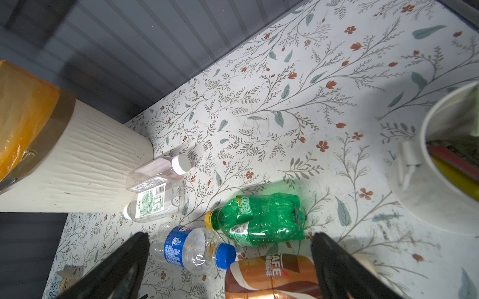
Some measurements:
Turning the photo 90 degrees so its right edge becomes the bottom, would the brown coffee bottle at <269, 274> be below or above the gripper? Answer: below
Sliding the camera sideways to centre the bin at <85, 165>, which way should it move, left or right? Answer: left
